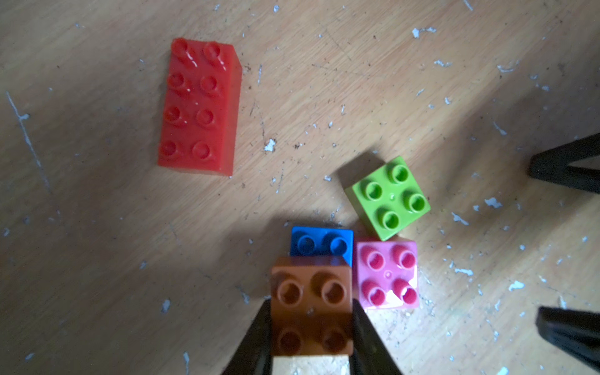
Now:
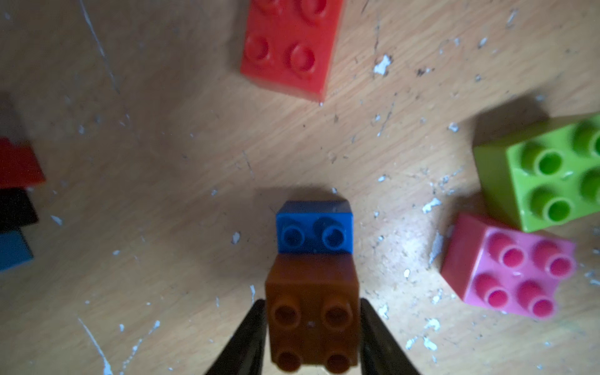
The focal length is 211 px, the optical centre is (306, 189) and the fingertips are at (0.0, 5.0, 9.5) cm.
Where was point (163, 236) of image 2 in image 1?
[89, 322]
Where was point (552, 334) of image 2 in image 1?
[448, 324]
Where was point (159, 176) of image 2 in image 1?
[88, 261]
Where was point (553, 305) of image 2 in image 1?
[416, 291]
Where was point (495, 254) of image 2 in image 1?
[365, 262]
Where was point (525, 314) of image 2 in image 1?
[406, 306]
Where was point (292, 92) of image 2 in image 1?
[205, 172]
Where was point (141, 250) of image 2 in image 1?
[61, 345]
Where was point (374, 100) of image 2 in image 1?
[269, 168]
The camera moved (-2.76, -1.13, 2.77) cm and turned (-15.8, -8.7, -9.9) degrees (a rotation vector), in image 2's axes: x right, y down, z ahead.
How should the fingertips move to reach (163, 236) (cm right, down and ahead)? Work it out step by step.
In image 1: (89, 322)
Lens distortion: small, but non-square pixels can throw off triangulation
Depth ≈ 11.3 cm
Right of the camera ≈ -7.7 cm
Down from the camera ≈ 2.3 cm
From the fingertips = (right, down, depth) - fingertips = (-7.7, 2.3, 11.3) - (0.0, 5.0, 9.5) = (-7.7, -2.7, 1.8) cm
Would closing now pinch that exact spot? no
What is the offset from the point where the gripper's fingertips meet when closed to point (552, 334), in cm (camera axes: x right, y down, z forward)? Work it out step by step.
In image 1: (448, 324)
Lens distortion: small
With the camera's turn undone = (448, 324) rotated by (15.8, 8.7, 9.9) degrees = (454, 285)
Disparity in x = 454 - 552 = -98 px
Pixels from centre = 454 - 306 = 148 px
Depth = (focal length × move right - pixels from centre × move ahead) / disparity = (211 × (-2.76) - 148 × 2.77) / (-98) = (-582.36 - 409.96) / (-98) = -992.32 / (-98) = 10.1 cm
Right of the camera ≈ 11.9 cm
Down from the camera ≈ 6.6 cm
From the fingertips = (right, down, depth) - fingertips = (11.9, 6.6, 10.1) - (0.0, 5.0, 9.5) = (11.9, 1.6, 0.6) cm
Would closing now pinch that exact spot? no
